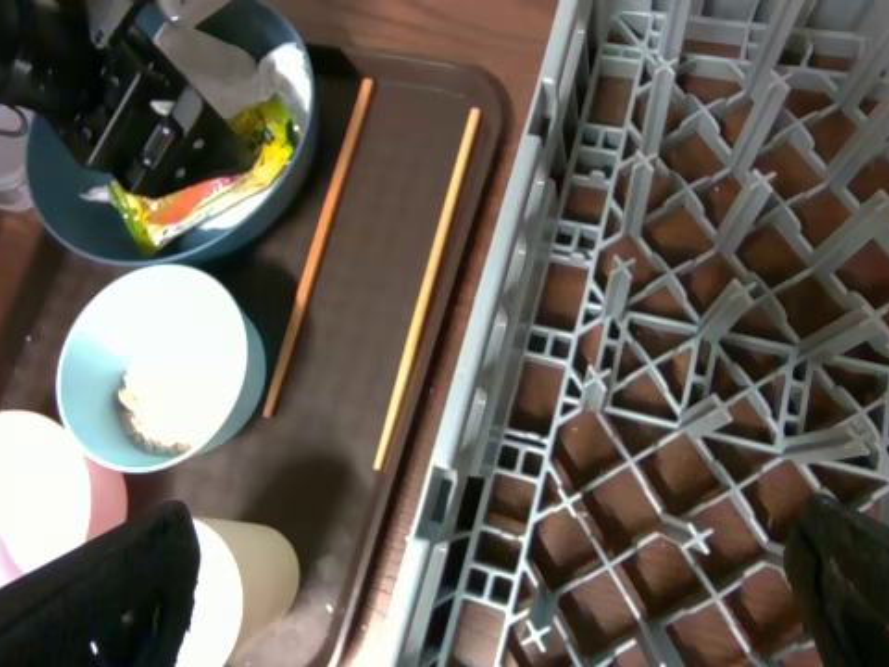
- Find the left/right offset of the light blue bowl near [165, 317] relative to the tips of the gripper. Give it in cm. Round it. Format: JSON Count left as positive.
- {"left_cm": 20}
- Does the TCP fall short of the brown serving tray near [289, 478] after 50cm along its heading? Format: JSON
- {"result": false}
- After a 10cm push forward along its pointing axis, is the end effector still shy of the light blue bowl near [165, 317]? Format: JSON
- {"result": true}
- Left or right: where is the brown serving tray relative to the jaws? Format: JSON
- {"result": "left"}
